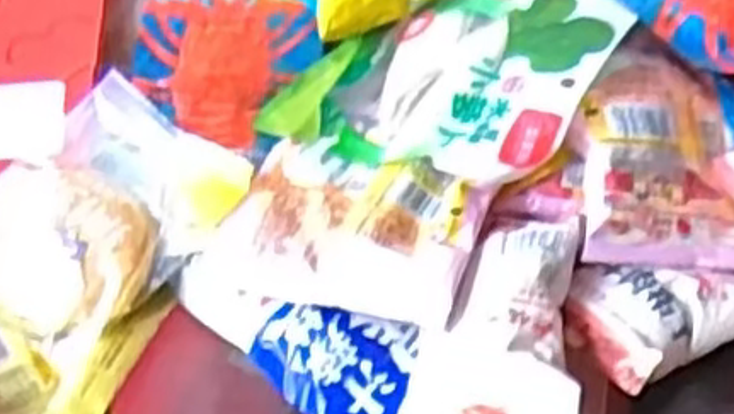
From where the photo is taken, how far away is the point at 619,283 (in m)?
0.460

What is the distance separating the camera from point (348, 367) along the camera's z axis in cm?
46.4

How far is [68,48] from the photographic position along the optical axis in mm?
588

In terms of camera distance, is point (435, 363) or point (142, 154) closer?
point (435, 363)

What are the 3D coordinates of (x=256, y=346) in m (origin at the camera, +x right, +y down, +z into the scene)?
(-0.048, 0.061, 0.481)

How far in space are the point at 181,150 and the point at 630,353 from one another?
234mm

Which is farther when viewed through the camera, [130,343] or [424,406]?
[130,343]

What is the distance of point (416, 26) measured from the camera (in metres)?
0.563

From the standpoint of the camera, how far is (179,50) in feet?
1.914

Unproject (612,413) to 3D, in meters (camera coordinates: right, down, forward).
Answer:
(0.192, 0.162, 0.849)

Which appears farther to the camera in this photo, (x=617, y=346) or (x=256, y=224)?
(x=256, y=224)

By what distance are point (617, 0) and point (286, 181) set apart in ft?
0.583

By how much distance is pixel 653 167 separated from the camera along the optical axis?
0.467 meters

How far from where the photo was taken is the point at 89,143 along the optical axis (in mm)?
541

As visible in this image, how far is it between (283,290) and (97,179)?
0.107 m

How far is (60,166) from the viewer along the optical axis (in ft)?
1.735

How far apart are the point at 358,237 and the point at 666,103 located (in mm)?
152

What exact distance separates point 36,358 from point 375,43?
228 millimetres

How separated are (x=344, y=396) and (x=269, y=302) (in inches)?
2.21

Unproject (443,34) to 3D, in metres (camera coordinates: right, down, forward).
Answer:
(0.038, -0.085, 0.545)

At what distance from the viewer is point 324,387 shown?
1.514 ft
